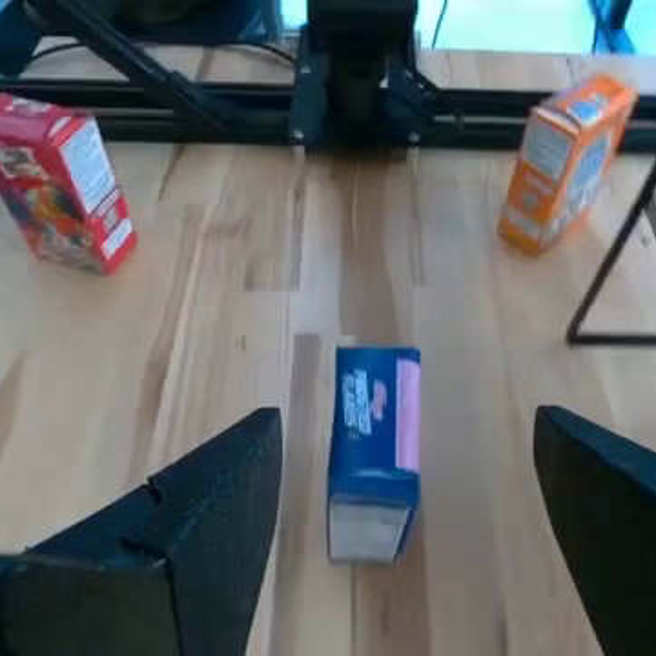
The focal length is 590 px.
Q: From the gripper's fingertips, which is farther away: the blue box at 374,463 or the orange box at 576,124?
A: the orange box
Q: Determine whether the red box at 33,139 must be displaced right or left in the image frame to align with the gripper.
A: right
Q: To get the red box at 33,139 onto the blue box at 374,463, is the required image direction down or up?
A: down
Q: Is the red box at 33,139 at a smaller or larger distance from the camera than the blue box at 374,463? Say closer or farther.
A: farther
